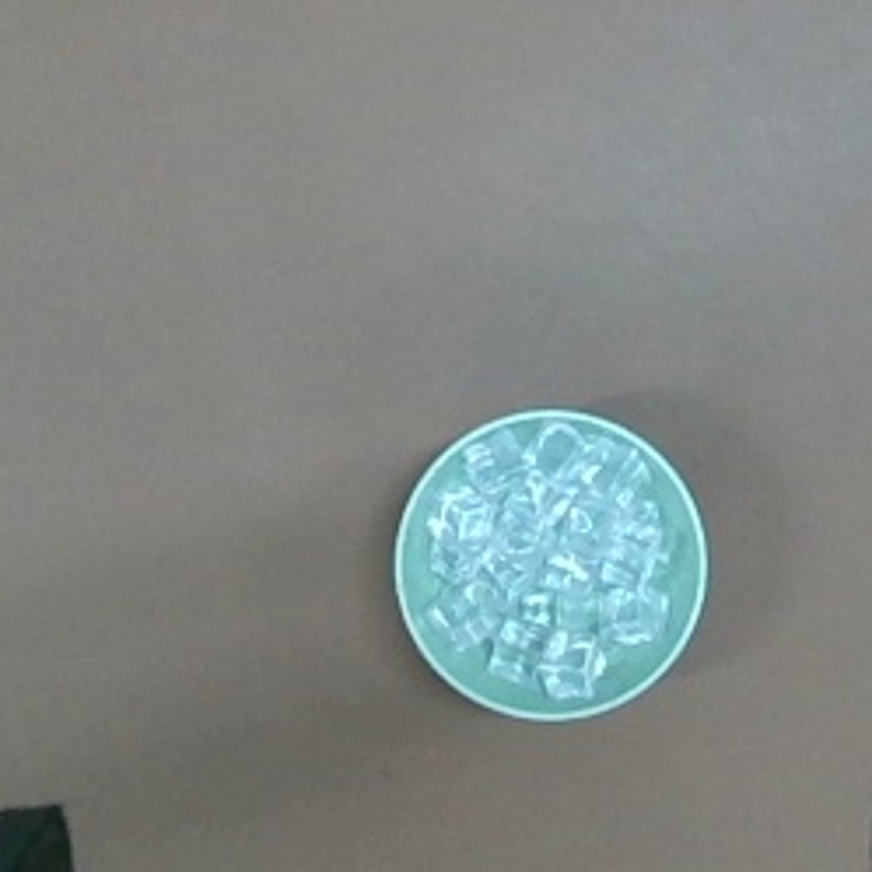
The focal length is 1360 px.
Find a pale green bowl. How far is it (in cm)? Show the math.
Position in the image: (639, 667)
Opposite edges: (397, 565), (705, 565)
Size in the image = 705 - 397 = 308 px
Physical size ≈ 13.4 cm
Distance = focal length · physical size / size in the image = 1360 · 13.4 / 308 = 59.2 cm
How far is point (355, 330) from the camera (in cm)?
63.1
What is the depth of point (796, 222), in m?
0.629
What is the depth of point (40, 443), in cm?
63.2
